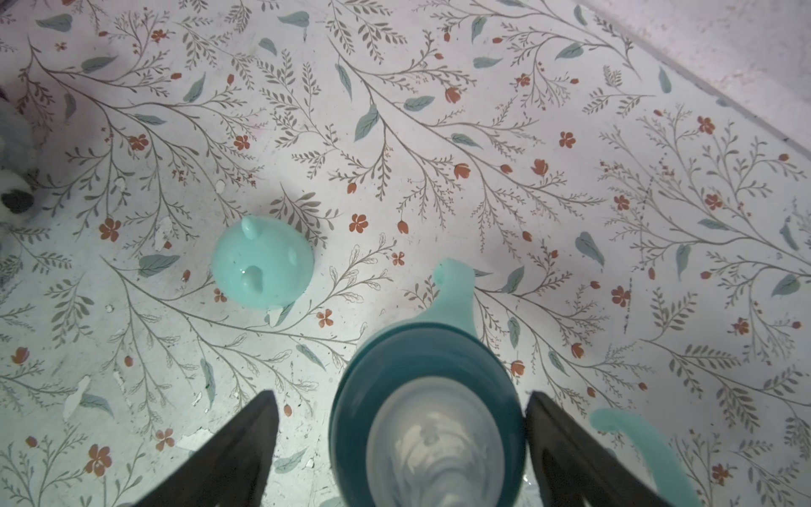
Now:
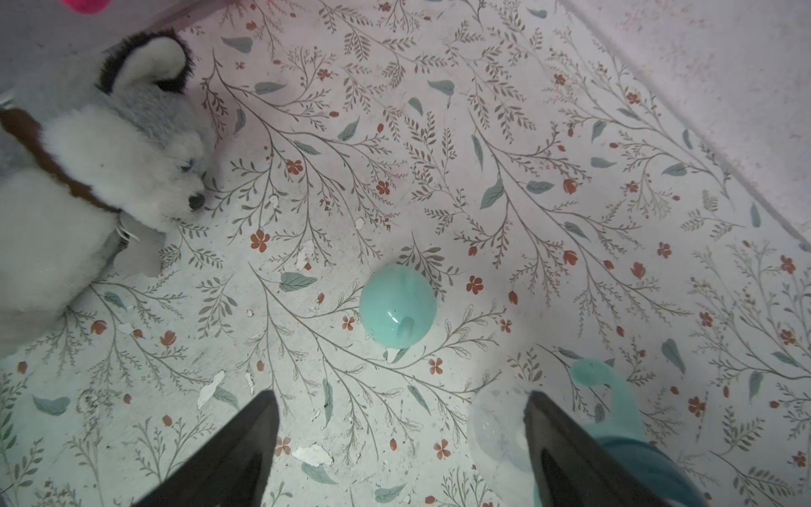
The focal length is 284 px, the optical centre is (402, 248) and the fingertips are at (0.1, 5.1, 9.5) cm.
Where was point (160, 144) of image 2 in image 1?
out of view
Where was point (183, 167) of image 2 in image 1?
out of view
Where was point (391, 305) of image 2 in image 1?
[234, 261]
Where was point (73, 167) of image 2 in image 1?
out of view
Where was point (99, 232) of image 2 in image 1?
out of view
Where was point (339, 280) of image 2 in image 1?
[205, 251]
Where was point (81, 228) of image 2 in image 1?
out of view
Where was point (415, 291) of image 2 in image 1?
[257, 238]
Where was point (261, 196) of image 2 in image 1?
[105, 182]
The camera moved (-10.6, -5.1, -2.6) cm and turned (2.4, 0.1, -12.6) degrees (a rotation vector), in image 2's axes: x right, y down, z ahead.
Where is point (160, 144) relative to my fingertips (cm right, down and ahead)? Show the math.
Same point in image 1: out of view, so can't triangulate
Estimated depth ≈ 20.2 cm
Right of the camera ≈ -17.3 cm
Down from the camera ≈ -6.9 cm
From the fingertips = (right, down, depth) - fingertips = (-17.3, -6.9, 20.2) - (0.1, 5.1, 9.5) = (-17.4, -12.0, 10.7) cm
Between the fingers? no
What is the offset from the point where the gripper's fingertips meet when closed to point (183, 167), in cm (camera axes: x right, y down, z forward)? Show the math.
Same point in image 1: out of view, so can't triangulate
Estimated depth ≈ 22.8 cm
Right of the camera ≈ -17.6 cm
Down from the camera ≈ -6.0 cm
From the fingertips = (right, down, depth) - fingertips = (-17.6, -6.0, 22.8) - (0.1, 5.1, 9.5) = (-17.7, -11.1, 13.3) cm
Between the fingers? no
